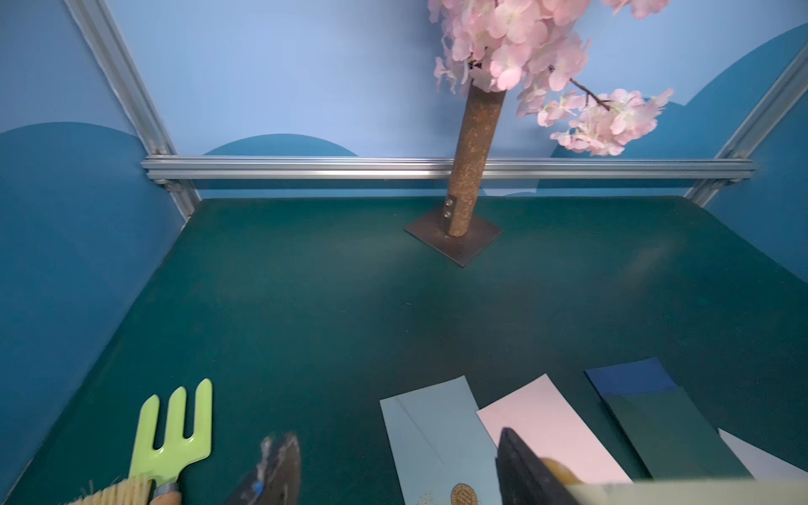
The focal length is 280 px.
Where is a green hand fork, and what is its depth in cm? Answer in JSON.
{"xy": [161, 463], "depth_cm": 27.6}
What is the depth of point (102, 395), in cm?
31.9
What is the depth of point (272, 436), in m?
0.299
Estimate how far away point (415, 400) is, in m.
0.328
